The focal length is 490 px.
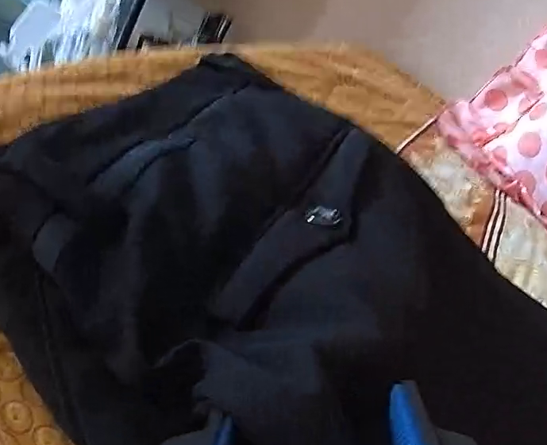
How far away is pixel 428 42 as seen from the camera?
0.599m

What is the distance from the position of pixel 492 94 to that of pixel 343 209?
1.318ft

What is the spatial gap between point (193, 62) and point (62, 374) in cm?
24.7

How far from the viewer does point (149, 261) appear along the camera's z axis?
0.509 ft

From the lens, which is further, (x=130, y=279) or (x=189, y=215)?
(x=189, y=215)

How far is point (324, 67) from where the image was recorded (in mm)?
439

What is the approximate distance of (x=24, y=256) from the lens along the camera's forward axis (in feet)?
0.485

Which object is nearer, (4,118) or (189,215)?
(189,215)

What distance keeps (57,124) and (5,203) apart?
4.2 centimetres

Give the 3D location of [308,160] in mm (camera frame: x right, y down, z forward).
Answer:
(15, -28, 218)

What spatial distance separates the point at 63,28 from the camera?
57.9 centimetres

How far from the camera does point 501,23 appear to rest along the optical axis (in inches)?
21.22

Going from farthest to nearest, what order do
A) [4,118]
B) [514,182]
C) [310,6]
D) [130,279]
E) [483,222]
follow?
[310,6] > [514,182] > [483,222] > [4,118] > [130,279]

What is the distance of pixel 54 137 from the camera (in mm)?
176

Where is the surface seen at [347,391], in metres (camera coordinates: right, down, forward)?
(0.024, 0.055, 0.152)

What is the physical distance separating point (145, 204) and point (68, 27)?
0.542m

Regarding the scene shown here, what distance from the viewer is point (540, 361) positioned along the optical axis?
218mm

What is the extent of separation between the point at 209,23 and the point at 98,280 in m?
0.655

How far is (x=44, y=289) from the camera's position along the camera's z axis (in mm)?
145

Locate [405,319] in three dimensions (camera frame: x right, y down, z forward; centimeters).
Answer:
(4.9, 3.6, 17.5)

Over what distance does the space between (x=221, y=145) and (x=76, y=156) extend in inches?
2.44

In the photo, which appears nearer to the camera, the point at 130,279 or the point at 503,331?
the point at 130,279

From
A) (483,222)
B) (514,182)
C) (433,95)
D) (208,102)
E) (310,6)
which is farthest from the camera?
(310,6)
